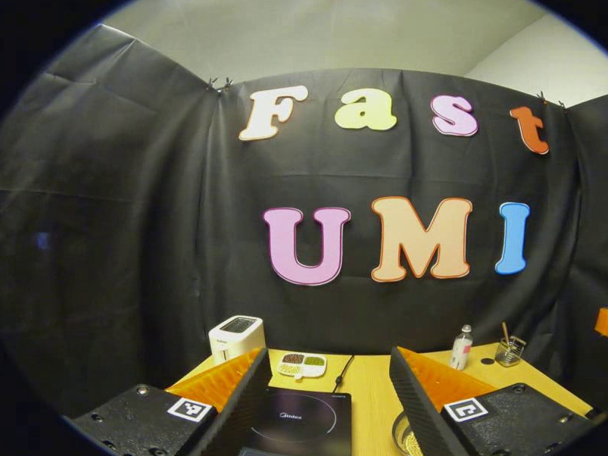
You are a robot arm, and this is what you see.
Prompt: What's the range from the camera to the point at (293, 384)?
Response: Approx. 567 mm.

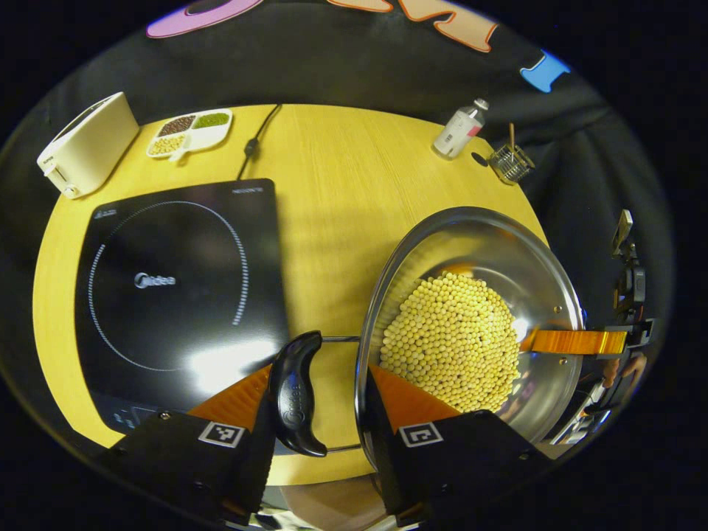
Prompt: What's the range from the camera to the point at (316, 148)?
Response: Approx. 343 mm.

